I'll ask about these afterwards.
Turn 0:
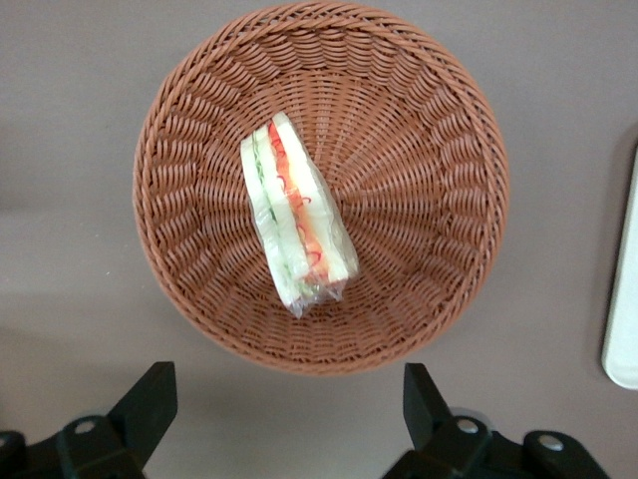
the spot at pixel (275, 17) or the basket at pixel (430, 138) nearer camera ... The spot at pixel (275, 17)
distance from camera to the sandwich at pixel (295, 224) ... 0.259 m
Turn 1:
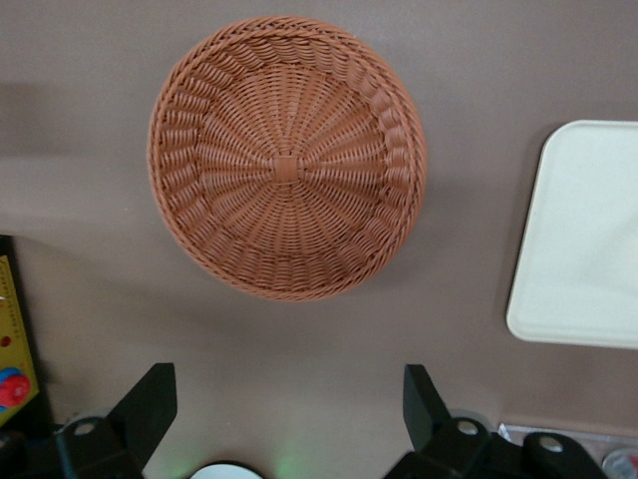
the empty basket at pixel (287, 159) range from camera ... 0.439 m
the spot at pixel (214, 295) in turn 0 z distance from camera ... 0.349 m
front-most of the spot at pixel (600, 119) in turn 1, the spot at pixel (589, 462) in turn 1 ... The spot at pixel (589, 462) in turn 1
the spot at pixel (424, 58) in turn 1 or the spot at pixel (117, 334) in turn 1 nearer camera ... The spot at pixel (424, 58) in turn 1
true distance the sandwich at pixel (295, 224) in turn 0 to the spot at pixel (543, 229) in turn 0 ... 0.245 m
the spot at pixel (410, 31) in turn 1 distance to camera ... 0.394 m
